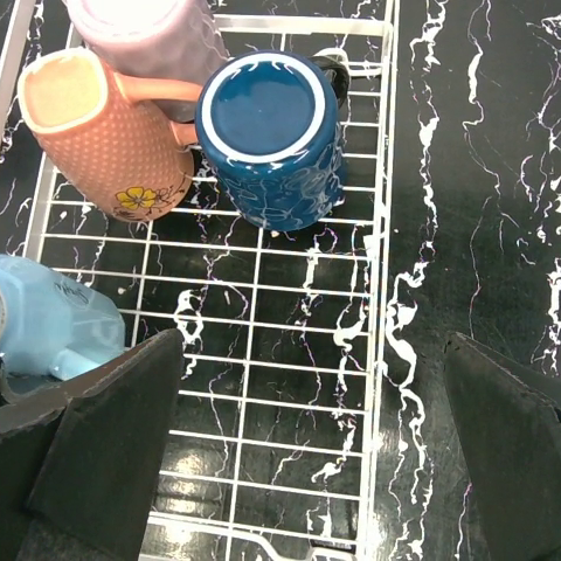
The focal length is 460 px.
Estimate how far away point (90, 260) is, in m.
0.39
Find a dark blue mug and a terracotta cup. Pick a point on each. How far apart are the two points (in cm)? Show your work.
Dark blue mug: at (267, 116), depth ≈ 25.7 cm
Terracotta cup: at (92, 116), depth ≈ 24.4 cm
Gap across the image ≈ 9.2 cm
Depth gap = 25.7 - 24.4 = 1.3 cm
Distance = sqrt(gap across the image^2 + depth gap^2) = sqrt(9.2^2 + 1.3^2) = 9.3 cm
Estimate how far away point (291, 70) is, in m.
0.26
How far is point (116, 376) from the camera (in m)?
0.10
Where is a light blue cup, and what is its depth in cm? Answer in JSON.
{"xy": [50, 326], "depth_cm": 22.0}
